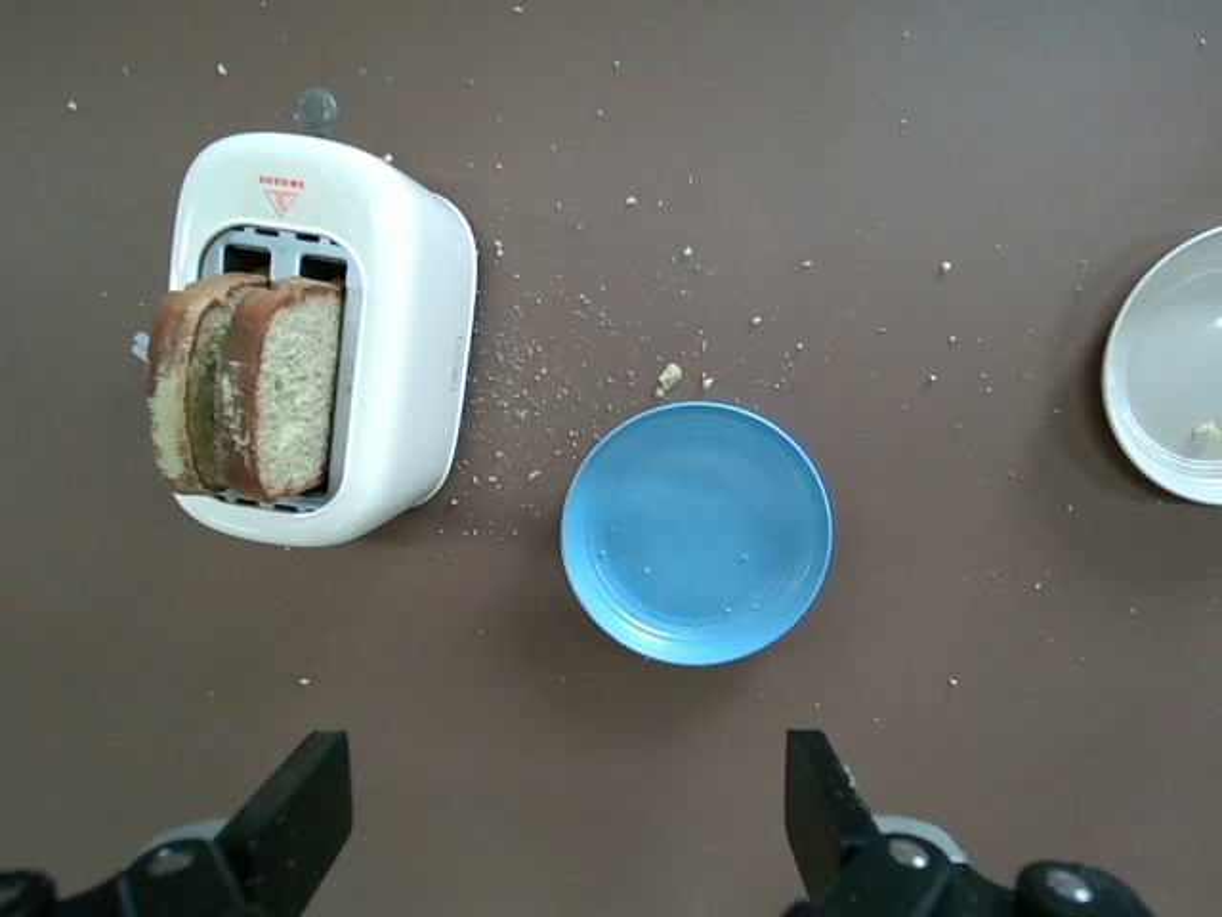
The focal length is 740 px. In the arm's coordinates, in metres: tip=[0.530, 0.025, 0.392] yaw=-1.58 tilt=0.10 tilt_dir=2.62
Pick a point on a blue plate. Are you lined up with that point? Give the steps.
Blue plate: pixel (697, 511)
Where the gripper would land: (629, 458)
Gap right in the picture ~ 0.049 m
Gap up in the picture ~ -0.042 m
Picture right, in the arm's axes = (cos(yaw), sin(yaw)) = (cos(-1.58), sin(-1.58)) = (-0.009, -1.000)
Picture up, in the arm's axes = (-sin(yaw), cos(yaw)) = (1.000, -0.009)
Move = gap right * picture right + gap up * picture up = 0.049 * (-0.009, -1.000) + (-0.042) * (1.000, -0.009) = (-0.042, -0.049) m
New position = tip + move = (0.530, 0.025) + (-0.042, -0.049) = (0.488, -0.024) m
Distance to move = sqrt((-0.042)**2 + (-0.049)**2) = 0.065 m
Lined up (within 0.02 m)? 0.065 >= 0.02, so no
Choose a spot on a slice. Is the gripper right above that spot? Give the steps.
Slice: pixel (281, 342)
Where the gripper would land: (629, 458)
Gap right in the picture ~ -0.154 m
Gap up in the picture ~ 0.090 m
Picture right, in the arm's axes = (cos(yaw), sin(yaw)) = (cos(-1.58), sin(-1.58)) = (-0.009, -1.000)
Picture up, in the arm's axes = (-sin(yaw), cos(yaw)) = (1.000, -0.009)
Move = gap right * picture right + gap up * picture up = -0.154 * (-0.009, -1.000) + 0.090 * (1.000, -0.009) = (0.091, 0.153) m
New position = tip + move = (0.530, 0.025) + (0.091, 0.153) = (0.621, 0.178) m
Distance to move = sqrt(0.091**2 + 0.153**2) = 0.178 m
Lined up (within 0.02 m)? 0.178 >= 0.02, so no
